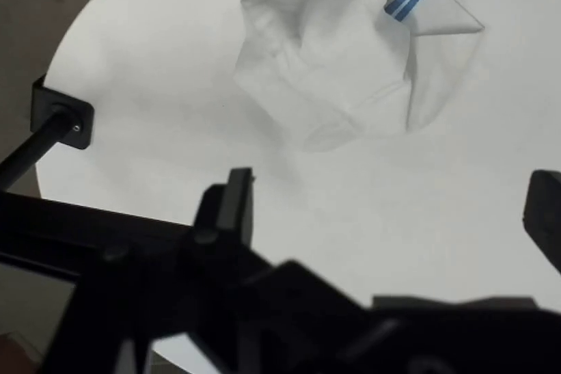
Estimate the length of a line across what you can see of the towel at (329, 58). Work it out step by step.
Real span ≈ 27.8 cm
Endpoints: (233, 77), (483, 28)
Span in pixels = √((483 − 233)² + (77 − 28)²) = 255 px
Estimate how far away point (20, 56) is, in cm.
156.7
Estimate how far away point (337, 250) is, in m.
0.750
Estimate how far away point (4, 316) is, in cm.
230.2
